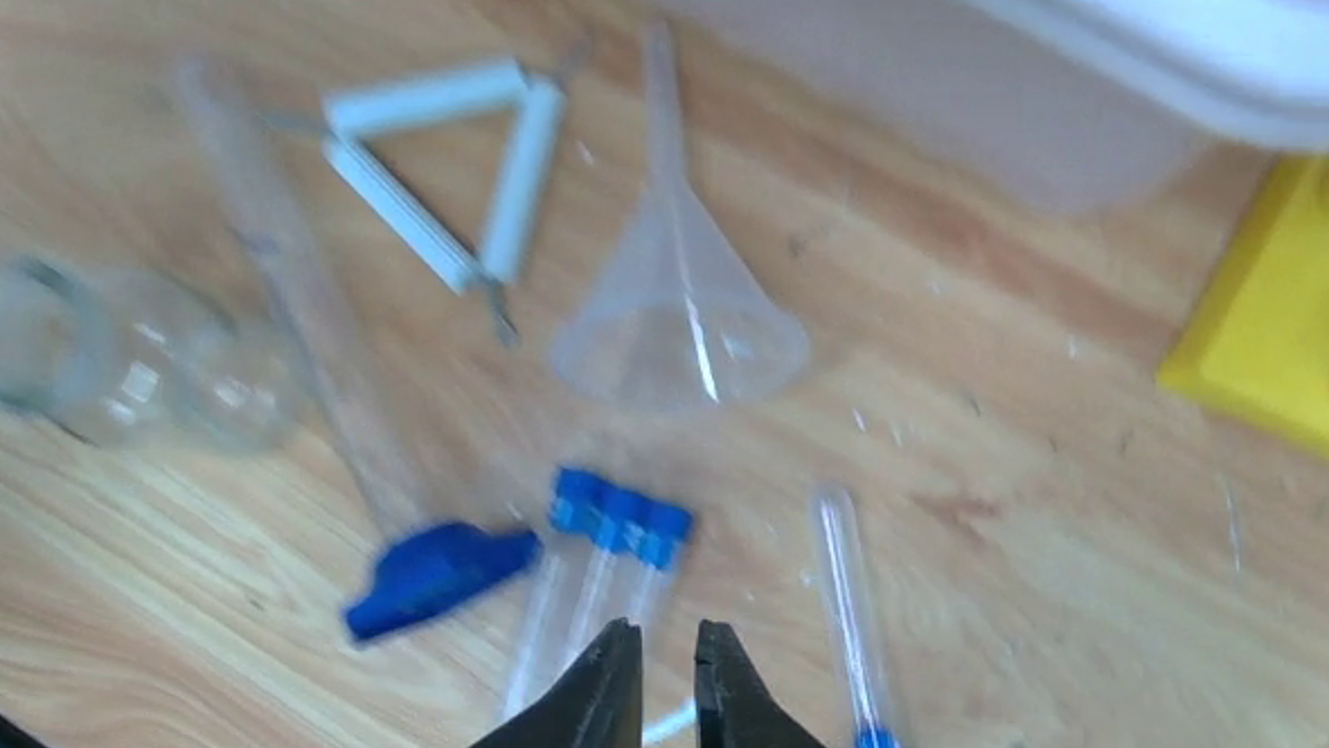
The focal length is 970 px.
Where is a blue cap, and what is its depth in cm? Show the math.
Location: (447, 564)
Edges: (345, 615), (510, 532)
Size in pixels = √((510 - 345)² + (615 - 532)²) = 185 px
Physical size ≈ 4.4 cm
Distance = focal length × physical size / size in pixels = 970 × 4.4 / 185 = 23.1 cm
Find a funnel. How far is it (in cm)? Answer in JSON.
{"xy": [679, 343], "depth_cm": 26.9}
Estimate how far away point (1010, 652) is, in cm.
25.9
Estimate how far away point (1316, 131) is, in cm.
12.0
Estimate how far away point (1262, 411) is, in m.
0.239
